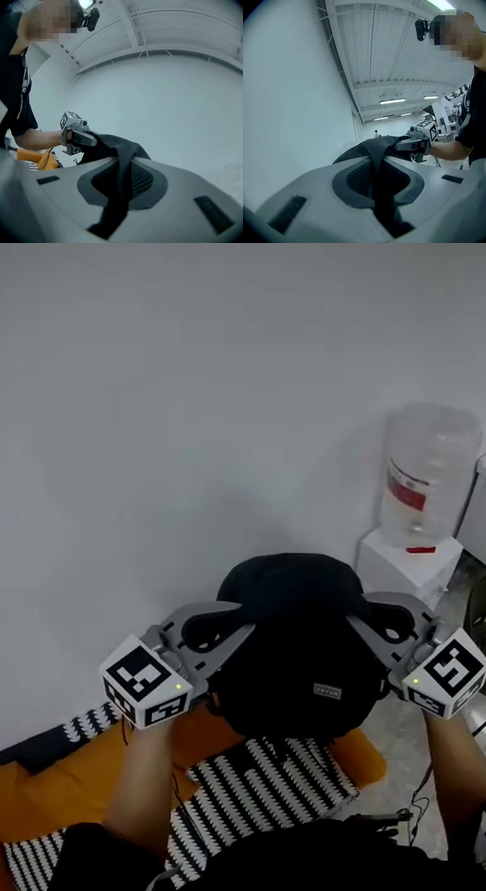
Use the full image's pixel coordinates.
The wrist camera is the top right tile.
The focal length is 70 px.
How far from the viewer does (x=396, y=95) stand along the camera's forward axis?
2.794 meters

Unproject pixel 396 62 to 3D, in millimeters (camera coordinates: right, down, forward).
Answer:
(723, -1446, 1329)

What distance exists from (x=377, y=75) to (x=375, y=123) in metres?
3.599

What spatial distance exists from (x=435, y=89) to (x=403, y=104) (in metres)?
2.050

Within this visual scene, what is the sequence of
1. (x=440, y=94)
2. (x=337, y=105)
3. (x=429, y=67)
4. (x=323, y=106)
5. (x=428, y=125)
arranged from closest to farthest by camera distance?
(x=428, y=125) < (x=323, y=106) < (x=337, y=105) < (x=429, y=67) < (x=440, y=94)

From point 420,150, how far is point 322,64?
44.73 inches

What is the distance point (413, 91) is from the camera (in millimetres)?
2671

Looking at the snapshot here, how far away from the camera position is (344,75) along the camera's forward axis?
1553 mm

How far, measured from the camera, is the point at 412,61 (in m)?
1.257

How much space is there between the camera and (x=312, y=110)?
491mm

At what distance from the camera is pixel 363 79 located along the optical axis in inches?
74.01

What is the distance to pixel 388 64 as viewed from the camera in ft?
4.580

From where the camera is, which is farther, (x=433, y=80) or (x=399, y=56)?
(x=433, y=80)

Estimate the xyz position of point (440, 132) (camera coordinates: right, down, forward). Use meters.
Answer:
(5.035, 0.746, 3.234)

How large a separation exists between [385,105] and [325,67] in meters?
3.380

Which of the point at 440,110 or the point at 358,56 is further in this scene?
the point at 440,110

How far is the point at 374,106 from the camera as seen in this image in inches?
148.61

